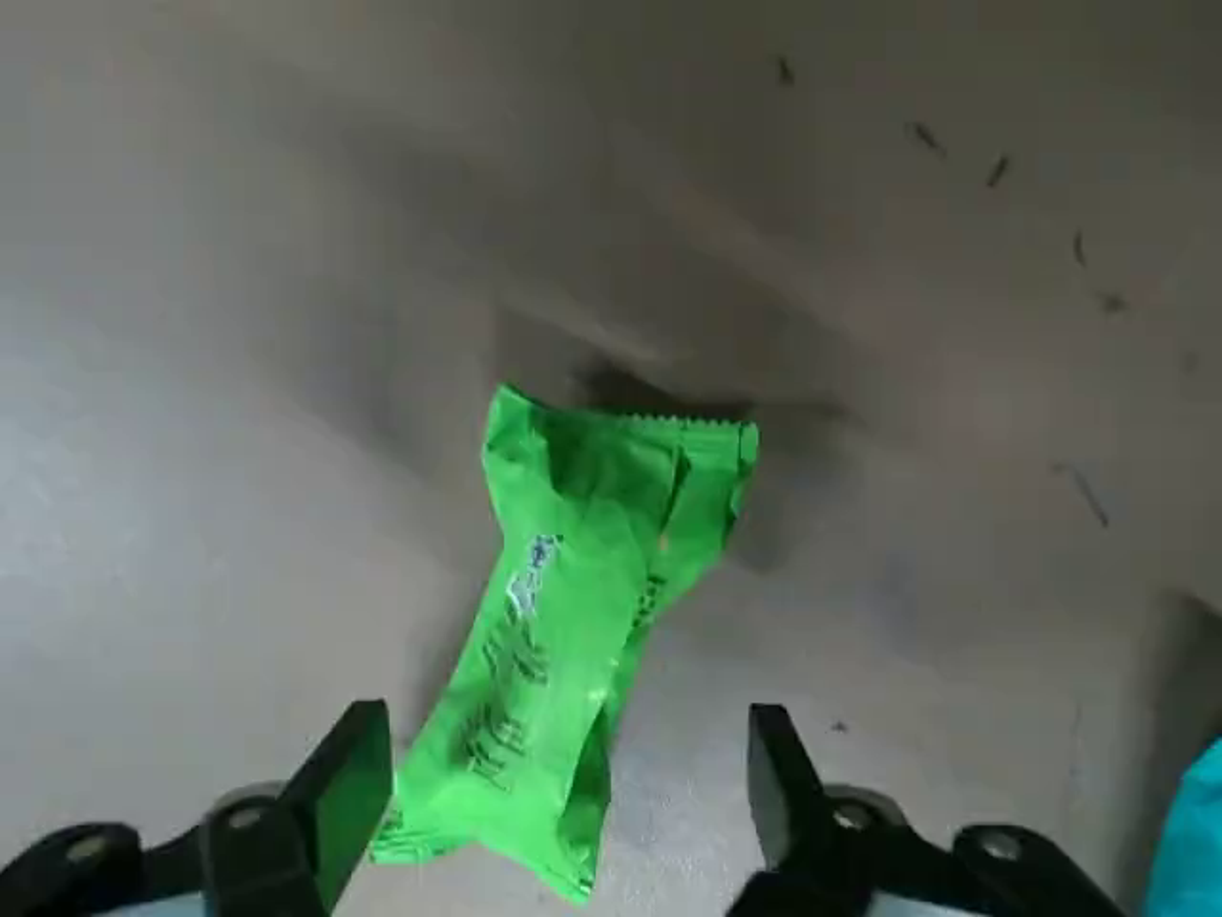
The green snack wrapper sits six inches from the camera.
